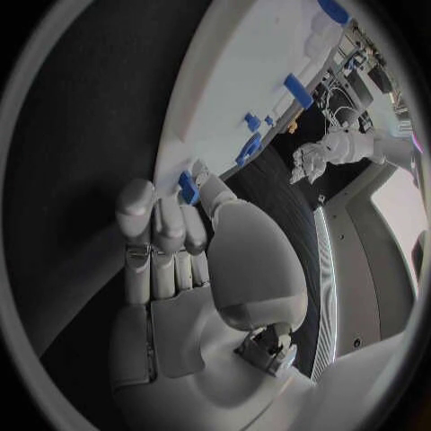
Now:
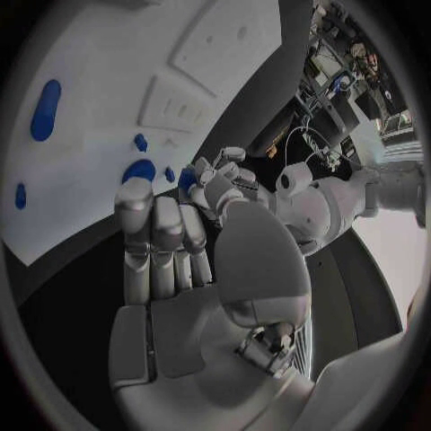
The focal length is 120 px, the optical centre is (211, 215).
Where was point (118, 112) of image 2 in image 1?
[275, 101]
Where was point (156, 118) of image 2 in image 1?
[279, 108]
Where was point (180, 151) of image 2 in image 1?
[266, 129]
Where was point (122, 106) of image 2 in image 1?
[277, 99]
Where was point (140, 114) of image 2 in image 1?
[275, 104]
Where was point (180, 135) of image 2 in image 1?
[273, 118]
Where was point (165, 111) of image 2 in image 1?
[282, 105]
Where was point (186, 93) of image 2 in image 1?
[290, 97]
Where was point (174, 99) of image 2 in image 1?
[287, 99]
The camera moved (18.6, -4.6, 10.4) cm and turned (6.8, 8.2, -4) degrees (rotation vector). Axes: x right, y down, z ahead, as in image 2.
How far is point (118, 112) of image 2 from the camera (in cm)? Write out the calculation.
Match in image 1: (275, 101)
Lens distortion: too large to triangulate
Depth by eye ~ 8.1 cm
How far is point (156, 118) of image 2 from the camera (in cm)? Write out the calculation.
Match in image 1: (279, 108)
Lens distortion: too large to triangulate
Depth by eye ~ 11.9 cm
